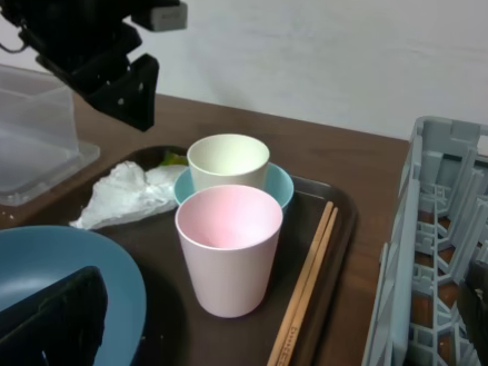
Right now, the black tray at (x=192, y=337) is 0.205 metres from the gripper tips.
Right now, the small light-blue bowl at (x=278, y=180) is 0.285 metres from the gripper tips.
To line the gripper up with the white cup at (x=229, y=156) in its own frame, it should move 0.048 metres left and 0.070 metres down.
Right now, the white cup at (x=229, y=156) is 0.270 metres from the gripper tips.
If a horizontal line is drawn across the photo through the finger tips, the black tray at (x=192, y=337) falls below it.
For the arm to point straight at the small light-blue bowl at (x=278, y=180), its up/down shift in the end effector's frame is 0.102 metres down.
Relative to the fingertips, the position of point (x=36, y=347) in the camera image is lower.
